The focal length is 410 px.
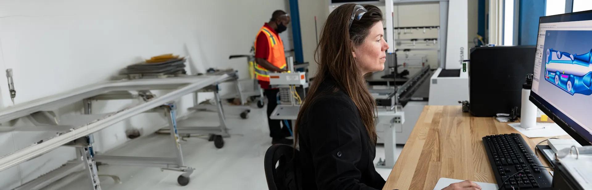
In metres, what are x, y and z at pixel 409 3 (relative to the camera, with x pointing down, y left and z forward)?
(-0.82, -1.02, 3.70)

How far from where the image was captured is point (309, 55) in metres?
7.54

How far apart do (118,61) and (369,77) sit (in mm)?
2591

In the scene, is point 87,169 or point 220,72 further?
point 220,72

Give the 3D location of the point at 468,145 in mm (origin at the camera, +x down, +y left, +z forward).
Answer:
(189, -641, 1529)

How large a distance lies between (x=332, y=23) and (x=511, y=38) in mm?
2406

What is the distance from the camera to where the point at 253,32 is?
686cm

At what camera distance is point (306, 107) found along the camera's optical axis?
1.18 m

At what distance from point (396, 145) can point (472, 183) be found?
256cm

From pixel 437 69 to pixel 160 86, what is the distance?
2442 millimetres

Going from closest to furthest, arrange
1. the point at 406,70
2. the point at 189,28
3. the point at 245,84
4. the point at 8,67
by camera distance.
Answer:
the point at 8,67
the point at 406,70
the point at 189,28
the point at 245,84

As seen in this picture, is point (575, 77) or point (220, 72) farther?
point (220, 72)

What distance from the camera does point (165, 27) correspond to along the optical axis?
495cm

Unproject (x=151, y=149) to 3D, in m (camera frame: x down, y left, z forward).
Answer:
(0.54, 1.42, 4.05)

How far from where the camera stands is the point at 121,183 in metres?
3.17

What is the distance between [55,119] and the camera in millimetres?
2541

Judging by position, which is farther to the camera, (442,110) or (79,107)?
(79,107)

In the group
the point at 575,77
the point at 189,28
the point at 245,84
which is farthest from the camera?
the point at 245,84

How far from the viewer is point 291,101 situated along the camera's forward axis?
125 inches

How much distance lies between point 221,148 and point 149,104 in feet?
4.05

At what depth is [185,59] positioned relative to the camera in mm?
4668

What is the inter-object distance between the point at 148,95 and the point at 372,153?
7.94 feet

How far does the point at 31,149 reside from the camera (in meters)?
1.94
